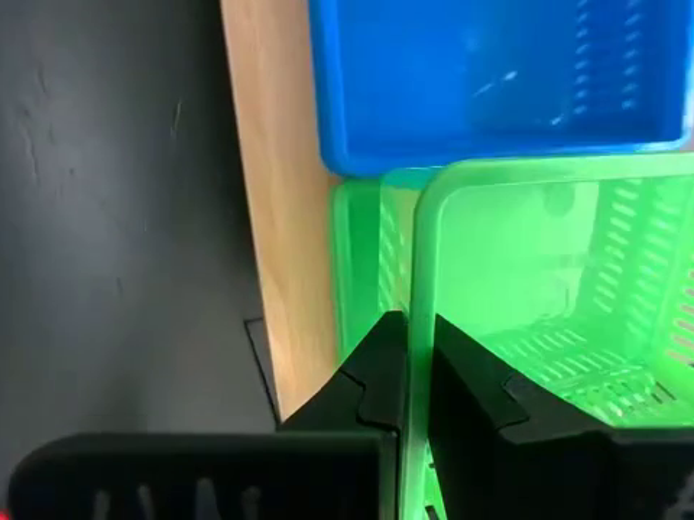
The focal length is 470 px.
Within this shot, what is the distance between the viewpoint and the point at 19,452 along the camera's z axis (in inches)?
13.01

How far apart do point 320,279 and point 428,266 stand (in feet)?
0.419

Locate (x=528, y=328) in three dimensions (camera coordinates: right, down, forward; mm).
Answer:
(82, 31, 208)

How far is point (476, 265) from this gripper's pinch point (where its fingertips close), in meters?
0.094

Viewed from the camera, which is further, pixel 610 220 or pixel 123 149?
pixel 123 149

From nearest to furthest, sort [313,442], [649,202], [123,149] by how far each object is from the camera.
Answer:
[313,442] → [649,202] → [123,149]

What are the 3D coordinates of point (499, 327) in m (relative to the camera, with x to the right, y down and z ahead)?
(0.067, 0.030, 0.204)

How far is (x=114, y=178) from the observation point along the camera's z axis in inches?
12.68

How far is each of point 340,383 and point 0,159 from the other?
323mm

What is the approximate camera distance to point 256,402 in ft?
1.232

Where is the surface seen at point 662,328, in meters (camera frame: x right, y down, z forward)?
(0.139, 0.030, 0.197)

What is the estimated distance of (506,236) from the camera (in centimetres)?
19.4

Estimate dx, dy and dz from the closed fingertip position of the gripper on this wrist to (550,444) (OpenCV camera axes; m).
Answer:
(0.002, -0.002, -0.066)

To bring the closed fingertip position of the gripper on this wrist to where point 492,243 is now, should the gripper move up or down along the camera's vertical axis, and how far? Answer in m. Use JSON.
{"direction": "up", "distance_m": 0.026}

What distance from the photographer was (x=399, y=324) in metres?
0.096

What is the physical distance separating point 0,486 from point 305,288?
11.27 inches

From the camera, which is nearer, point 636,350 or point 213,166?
point 636,350

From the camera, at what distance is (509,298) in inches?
7.92

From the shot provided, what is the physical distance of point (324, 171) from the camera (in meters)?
0.198

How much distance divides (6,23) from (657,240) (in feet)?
1.229

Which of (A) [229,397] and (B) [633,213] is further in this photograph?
(A) [229,397]

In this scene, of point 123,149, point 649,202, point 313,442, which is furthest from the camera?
point 123,149

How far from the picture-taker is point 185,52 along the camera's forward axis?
0.323m

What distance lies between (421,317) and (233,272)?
0.283 m

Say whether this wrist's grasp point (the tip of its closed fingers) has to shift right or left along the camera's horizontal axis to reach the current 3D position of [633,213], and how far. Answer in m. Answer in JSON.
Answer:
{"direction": "right", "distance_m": 0.105}

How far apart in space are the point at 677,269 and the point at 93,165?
13.27 inches

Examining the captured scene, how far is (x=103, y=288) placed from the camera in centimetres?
33.0
